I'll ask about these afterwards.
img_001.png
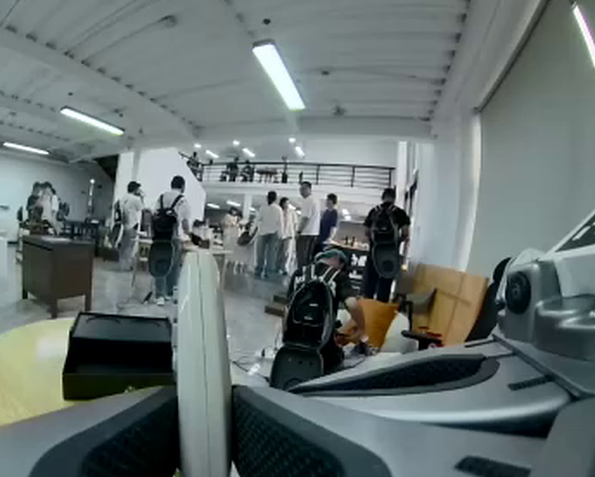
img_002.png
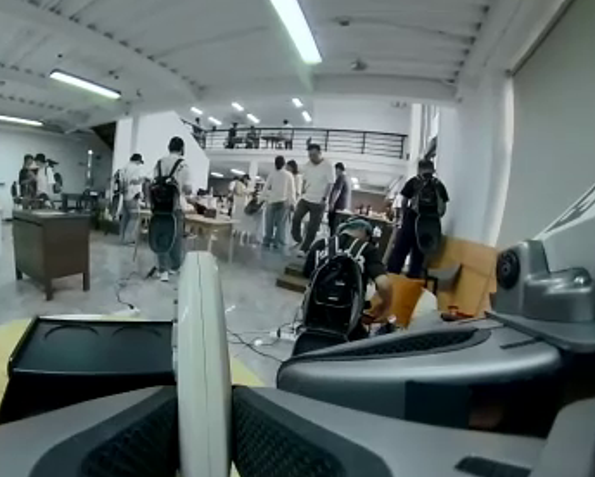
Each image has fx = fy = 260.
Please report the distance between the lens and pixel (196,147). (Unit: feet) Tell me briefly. Somewhere near 16 ft.
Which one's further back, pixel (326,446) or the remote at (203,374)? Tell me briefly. The remote at (203,374), I'd say.
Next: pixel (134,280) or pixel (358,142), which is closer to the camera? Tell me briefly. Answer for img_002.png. Pixel (134,280), it seems.
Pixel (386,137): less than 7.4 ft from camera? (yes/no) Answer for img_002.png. no
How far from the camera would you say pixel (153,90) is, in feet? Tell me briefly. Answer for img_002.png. 12 ft or so.
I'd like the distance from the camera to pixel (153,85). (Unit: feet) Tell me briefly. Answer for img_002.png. About 12 ft from the camera.
